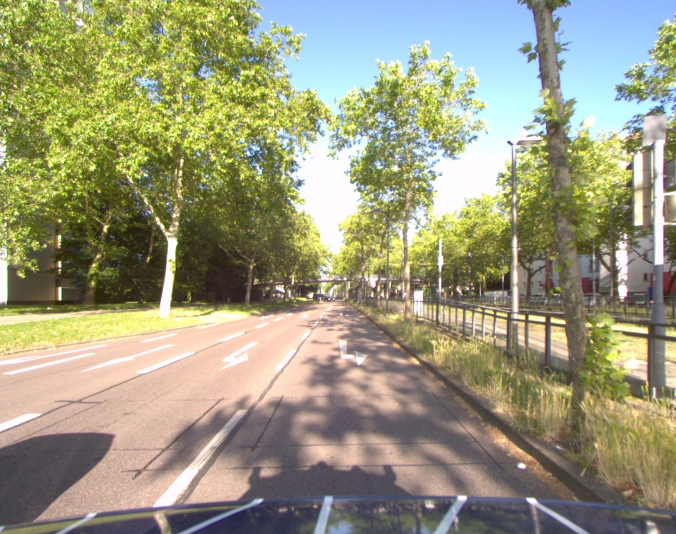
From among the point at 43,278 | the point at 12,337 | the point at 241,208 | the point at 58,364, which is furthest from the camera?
the point at 43,278

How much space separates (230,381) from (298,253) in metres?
44.8

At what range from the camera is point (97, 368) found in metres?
9.71

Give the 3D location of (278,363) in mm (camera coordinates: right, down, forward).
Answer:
(-1546, 2428, 9755)

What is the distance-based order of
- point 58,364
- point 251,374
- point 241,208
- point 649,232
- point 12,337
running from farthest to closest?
point 241,208 > point 12,337 > point 58,364 > point 251,374 > point 649,232

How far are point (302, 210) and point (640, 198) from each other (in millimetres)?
33855

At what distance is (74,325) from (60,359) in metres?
6.61

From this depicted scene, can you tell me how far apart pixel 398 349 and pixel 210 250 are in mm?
44256

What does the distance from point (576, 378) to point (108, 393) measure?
7.51m

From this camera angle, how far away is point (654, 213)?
5.82 meters

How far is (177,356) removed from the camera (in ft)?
37.1

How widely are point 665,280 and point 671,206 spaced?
1.04 metres

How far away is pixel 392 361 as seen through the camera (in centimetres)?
947

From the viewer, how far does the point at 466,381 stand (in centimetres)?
618

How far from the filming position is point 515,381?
252 inches

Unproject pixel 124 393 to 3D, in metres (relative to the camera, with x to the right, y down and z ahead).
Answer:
(-4.00, 2.34, 7.06)

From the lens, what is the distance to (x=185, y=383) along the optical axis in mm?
7747

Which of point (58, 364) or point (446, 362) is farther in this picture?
point (58, 364)

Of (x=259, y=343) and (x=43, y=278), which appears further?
(x=43, y=278)

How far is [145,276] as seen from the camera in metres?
39.3

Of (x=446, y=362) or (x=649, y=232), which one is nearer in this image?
(x=649, y=232)

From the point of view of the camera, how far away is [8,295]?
34.0 meters

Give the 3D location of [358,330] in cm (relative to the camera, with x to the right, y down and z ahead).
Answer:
(85, 292, 1795)
